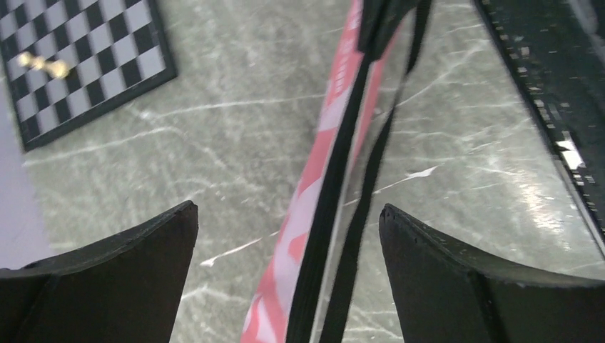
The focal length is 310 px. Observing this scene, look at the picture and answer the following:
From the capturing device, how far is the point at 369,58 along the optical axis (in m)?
0.172

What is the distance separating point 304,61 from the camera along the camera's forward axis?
37.9 cm

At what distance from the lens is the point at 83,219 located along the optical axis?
49.0 cm

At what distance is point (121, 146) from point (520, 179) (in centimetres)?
52.4

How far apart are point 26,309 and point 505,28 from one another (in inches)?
16.01

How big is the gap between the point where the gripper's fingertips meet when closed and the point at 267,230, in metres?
0.255

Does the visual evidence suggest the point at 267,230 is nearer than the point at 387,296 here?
No

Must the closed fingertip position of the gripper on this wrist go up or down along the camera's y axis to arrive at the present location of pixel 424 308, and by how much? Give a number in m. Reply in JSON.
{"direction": "down", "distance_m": 0.025}

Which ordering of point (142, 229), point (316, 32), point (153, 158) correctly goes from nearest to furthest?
point (142, 229)
point (316, 32)
point (153, 158)

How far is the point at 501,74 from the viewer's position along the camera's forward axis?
31.7 centimetres

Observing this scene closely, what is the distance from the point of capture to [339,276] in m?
0.369

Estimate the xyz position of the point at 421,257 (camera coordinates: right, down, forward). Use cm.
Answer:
(3.8, 2.7, 9.8)

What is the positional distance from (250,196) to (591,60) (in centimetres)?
38.7

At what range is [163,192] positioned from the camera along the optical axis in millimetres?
444

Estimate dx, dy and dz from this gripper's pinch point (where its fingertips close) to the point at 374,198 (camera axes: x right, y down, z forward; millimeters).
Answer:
(90, 11, 208)

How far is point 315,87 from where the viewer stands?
1.233 feet

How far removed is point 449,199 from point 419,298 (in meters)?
0.265

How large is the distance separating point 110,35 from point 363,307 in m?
0.507

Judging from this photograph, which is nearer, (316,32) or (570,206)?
(570,206)

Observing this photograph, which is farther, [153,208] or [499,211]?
[153,208]

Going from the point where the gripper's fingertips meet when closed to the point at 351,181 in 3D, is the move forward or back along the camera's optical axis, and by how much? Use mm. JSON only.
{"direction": "forward", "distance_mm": 215}

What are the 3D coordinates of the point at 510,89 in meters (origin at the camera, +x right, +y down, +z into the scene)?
(0.216, -0.086, 0.315)

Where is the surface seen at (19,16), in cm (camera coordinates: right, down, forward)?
(-45.8, -25.5, 49.7)

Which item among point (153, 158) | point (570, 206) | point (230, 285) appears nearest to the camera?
point (570, 206)

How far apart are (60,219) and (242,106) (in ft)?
1.236

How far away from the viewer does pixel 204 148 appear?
42.2 cm

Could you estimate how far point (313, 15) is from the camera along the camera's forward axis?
1.231 ft
